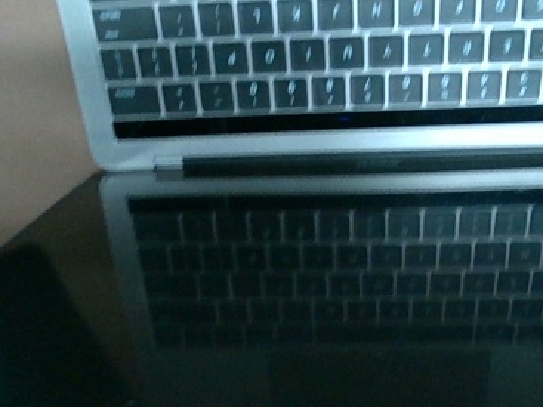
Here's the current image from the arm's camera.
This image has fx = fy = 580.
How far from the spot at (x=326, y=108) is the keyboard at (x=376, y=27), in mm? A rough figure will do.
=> approximately 45 mm
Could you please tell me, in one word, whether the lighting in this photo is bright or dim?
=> Dim
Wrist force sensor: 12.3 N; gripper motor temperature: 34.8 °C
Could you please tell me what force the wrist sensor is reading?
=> It reads 12.3 N.
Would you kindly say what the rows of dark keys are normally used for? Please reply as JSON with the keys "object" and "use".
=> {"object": "keyboard", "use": "typing text and commands"}
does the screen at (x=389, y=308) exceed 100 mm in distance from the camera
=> yep
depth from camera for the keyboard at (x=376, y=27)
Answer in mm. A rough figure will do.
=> approximately 269 mm
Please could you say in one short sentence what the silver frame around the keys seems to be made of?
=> It seems to be made of metal.
